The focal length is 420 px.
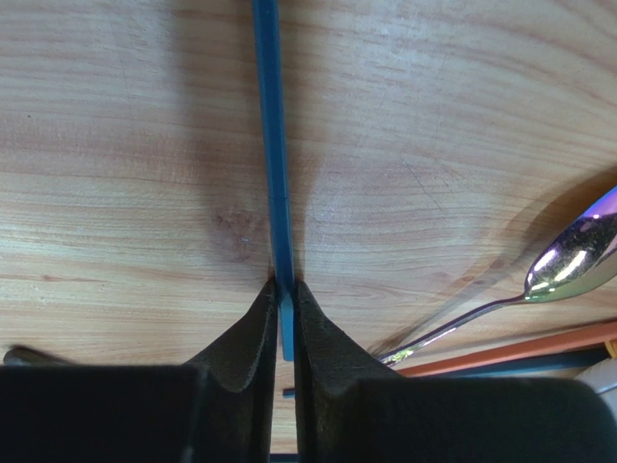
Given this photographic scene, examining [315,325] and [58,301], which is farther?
[58,301]

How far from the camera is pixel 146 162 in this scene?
4.04 inches

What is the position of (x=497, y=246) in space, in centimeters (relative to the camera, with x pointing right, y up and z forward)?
(6.2, -0.5, 14.0)

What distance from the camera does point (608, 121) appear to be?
0.340 feet

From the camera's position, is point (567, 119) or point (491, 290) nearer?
point (567, 119)

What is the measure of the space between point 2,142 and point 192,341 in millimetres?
112

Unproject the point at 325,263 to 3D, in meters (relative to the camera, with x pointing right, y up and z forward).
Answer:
(0.006, -0.011, 0.141)

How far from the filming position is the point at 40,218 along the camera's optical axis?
0.377ft

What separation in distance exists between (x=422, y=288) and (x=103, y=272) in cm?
11.4

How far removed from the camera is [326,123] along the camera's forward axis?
98 mm

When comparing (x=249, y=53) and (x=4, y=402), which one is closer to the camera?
(x=4, y=402)

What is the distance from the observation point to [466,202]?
12.3 centimetres

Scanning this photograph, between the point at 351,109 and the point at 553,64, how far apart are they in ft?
0.142

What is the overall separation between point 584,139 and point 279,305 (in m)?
0.089

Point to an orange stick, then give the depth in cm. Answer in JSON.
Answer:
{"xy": [565, 343], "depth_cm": 19.2}

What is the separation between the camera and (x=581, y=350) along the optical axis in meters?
0.200

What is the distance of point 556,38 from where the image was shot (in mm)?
86

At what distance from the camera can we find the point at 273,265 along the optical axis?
13.9cm

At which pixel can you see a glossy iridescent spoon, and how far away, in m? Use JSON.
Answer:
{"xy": [605, 236], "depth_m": 0.125}
